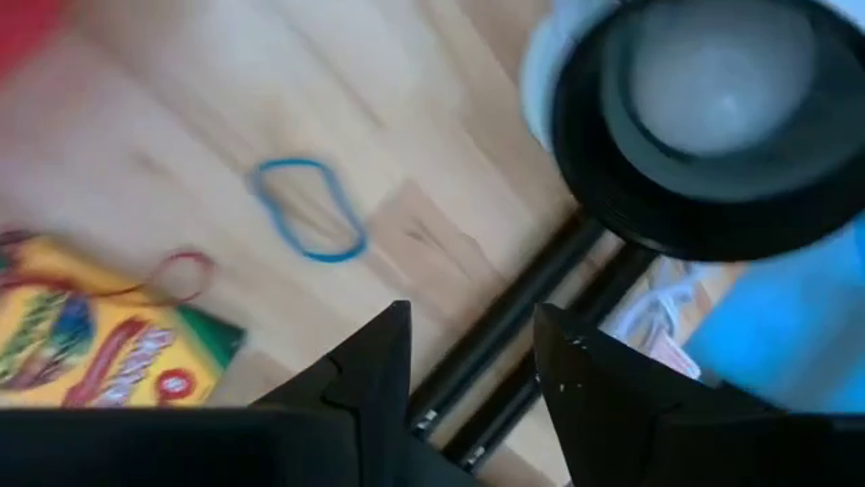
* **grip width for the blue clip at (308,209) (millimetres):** 42
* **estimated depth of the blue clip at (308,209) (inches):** 9.5
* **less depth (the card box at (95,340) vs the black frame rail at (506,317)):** card box
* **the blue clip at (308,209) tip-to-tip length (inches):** 2.6
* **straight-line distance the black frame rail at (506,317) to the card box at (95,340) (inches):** 9.0
